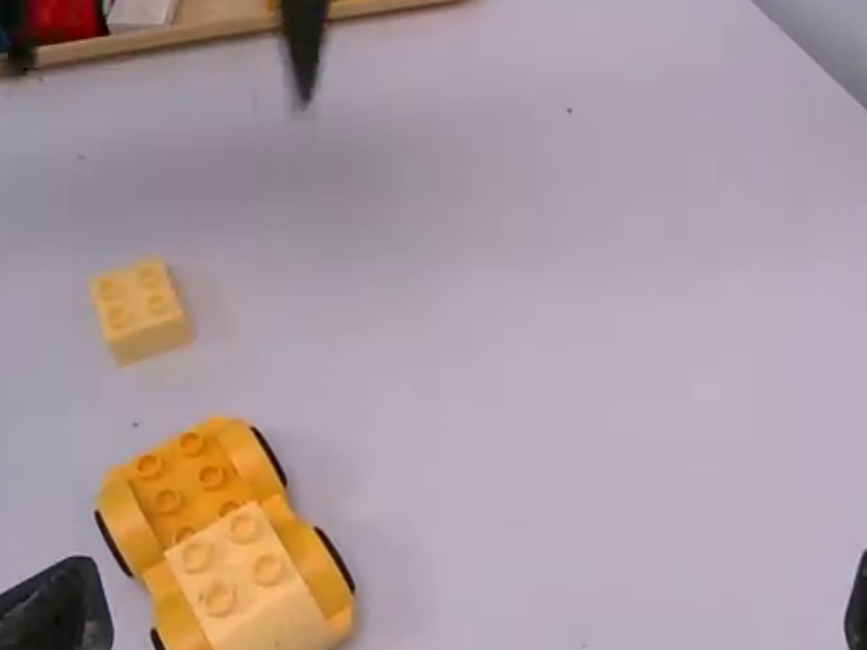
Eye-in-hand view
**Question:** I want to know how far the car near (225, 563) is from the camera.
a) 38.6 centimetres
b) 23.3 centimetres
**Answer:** b

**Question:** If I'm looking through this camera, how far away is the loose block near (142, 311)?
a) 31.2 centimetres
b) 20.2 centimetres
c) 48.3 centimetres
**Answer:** a

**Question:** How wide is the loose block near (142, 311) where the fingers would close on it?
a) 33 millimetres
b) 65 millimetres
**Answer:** a

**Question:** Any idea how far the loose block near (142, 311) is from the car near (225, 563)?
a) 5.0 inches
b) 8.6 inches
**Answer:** a

